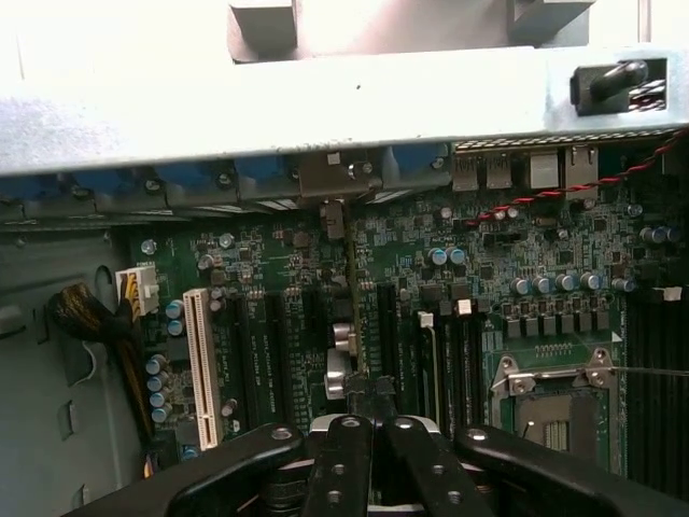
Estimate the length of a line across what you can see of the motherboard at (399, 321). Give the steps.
Real size ≈ 27.5 cm
Edge pixels: (143, 338), (627, 307)
Size in pixels = √((627 - 143)² + (338 - 307)²) = 485 px
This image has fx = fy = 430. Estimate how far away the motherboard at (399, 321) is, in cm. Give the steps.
Depth = focal length · real size / size in pixels = 430 · 27.5 / 485 = 24.4 cm
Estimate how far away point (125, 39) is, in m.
0.235
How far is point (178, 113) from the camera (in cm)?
7.9
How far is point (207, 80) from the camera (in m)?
0.078
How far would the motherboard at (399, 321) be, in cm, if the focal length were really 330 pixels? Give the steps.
Depth = focal length · real size / size in pixels = 330 · 27.5 / 485 = 18.7 cm
